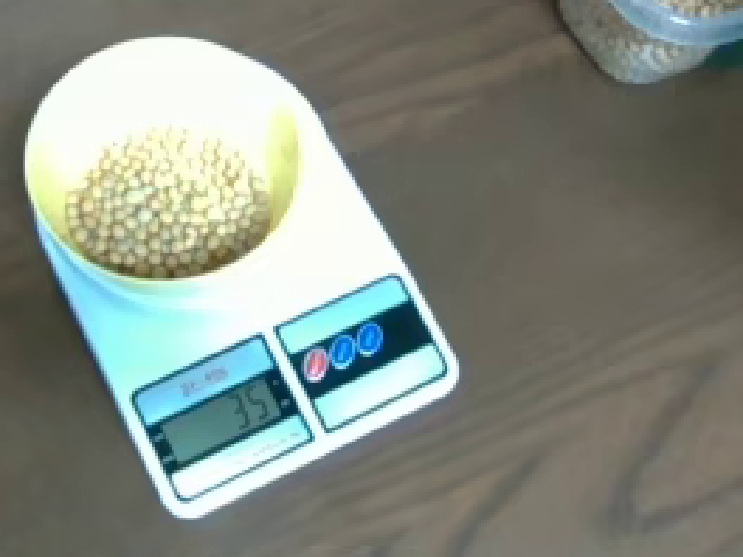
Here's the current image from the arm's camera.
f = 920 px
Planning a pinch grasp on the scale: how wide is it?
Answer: approximately 151 mm
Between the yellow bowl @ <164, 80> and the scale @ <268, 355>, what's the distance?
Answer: approximately 134 mm
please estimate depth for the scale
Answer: approximately 424 mm
